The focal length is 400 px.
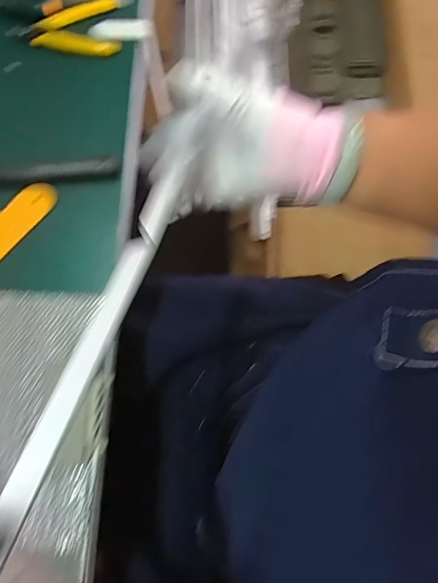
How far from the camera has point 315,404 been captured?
24.9 cm

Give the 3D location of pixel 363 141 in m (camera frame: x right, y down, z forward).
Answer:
(0.108, -0.112, 0.291)

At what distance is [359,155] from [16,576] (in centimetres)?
31.9

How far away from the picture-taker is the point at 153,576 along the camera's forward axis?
0.395 m

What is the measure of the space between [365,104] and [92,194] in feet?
2.130

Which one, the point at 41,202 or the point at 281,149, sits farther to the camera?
the point at 41,202

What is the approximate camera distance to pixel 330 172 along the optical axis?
30.2cm

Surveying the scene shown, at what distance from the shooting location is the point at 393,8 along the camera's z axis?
745mm

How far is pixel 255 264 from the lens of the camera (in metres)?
0.775

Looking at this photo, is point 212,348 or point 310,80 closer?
point 212,348

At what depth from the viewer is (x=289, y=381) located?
0.297m

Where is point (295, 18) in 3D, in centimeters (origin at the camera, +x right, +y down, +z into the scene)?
(11.8, -41.9, 59.4)

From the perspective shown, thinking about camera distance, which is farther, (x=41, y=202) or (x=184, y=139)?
(x=41, y=202)

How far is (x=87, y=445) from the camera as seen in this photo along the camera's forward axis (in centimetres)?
33.4

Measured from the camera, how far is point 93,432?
0.338 meters

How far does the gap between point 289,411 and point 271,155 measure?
18.7 cm

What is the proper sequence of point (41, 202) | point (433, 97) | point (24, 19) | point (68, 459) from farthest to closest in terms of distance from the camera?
point (433, 97), point (24, 19), point (41, 202), point (68, 459)

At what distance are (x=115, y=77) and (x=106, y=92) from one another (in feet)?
0.092

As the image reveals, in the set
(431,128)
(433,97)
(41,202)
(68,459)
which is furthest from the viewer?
(433,97)

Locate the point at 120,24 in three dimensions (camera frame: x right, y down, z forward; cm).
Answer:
(-11.6, -31.7, 46.0)

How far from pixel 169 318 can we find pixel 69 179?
184 millimetres

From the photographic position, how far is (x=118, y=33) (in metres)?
0.460

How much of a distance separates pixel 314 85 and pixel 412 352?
77.6cm
